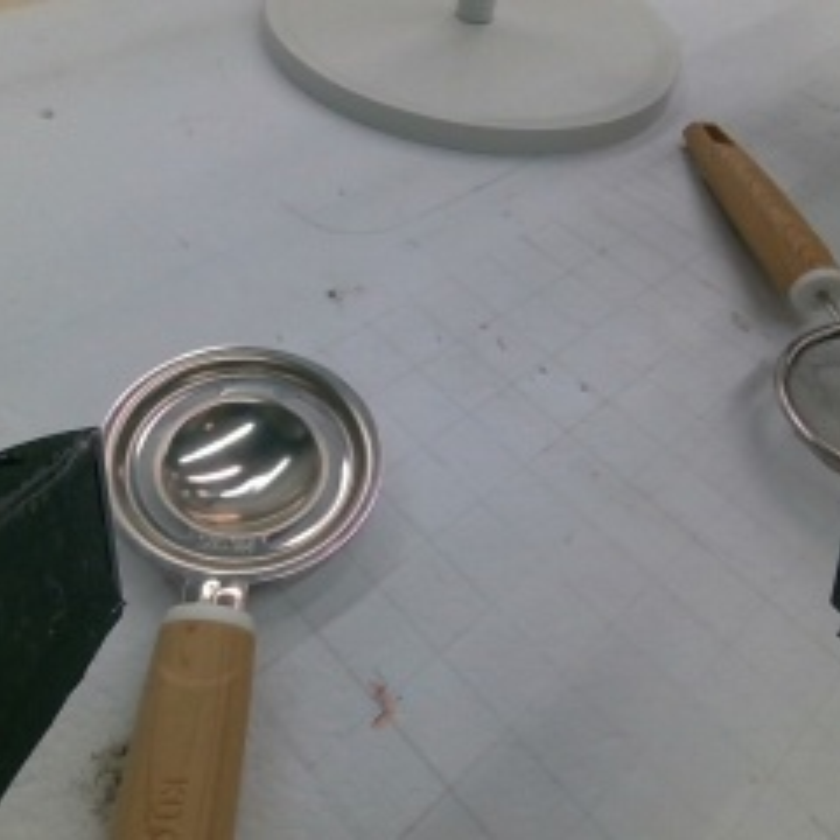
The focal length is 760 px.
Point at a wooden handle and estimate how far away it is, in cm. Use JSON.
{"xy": [183, 757], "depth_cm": 14.8}
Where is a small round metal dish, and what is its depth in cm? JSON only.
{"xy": [243, 435], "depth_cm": 20.7}
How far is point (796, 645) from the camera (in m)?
0.198
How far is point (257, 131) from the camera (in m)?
0.317
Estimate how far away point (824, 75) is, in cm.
41.0
